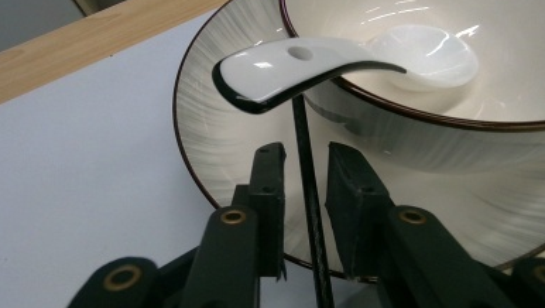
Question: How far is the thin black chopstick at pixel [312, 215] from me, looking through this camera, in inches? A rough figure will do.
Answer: Looks like 3 inches.

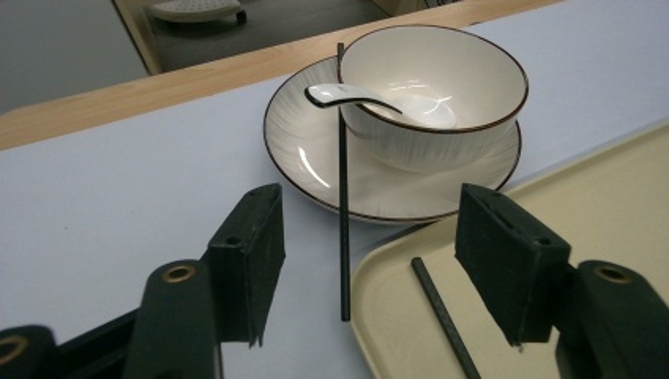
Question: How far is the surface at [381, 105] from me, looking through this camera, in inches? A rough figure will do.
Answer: Looks like 8 inches.

